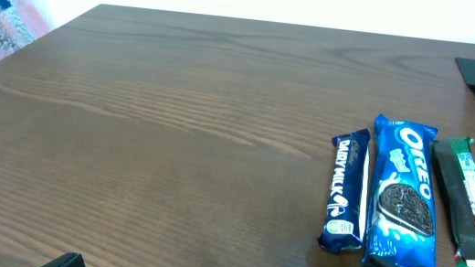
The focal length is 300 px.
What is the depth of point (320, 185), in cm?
28.6
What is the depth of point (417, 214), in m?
0.211
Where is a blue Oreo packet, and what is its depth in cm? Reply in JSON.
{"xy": [401, 237], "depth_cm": 20.1}
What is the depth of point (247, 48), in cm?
49.2
